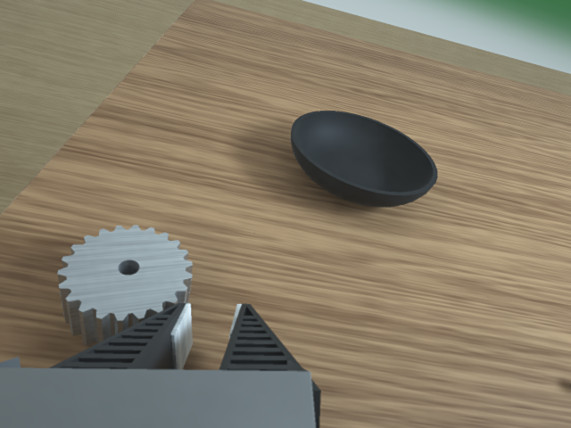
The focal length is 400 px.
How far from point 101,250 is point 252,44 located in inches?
13.58

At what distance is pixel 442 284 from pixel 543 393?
0.062 m

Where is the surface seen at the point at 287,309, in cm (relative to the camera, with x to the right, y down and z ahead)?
(0.1, 4.2, 17.6)

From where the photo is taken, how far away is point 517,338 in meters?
0.196

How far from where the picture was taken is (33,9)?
226.1cm

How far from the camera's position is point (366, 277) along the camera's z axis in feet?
0.666

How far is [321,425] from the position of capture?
142 millimetres

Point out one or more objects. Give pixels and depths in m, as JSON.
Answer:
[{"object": "bowl", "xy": [361, 159], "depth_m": 0.288}, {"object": "gear", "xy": [118, 292], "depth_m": 0.139}]

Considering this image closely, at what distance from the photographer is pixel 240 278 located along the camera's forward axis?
0.602ft

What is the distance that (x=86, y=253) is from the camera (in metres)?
0.149

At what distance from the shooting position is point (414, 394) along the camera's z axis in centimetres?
16.0

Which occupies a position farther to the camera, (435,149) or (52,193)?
(435,149)

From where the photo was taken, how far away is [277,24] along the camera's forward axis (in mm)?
515

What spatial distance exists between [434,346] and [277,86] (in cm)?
26.3

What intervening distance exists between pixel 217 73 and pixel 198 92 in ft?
0.151

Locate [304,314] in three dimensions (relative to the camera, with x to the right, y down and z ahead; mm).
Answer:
(8, 44, 177)

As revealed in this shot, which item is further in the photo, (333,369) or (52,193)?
(52,193)

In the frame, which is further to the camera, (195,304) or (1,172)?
(1,172)
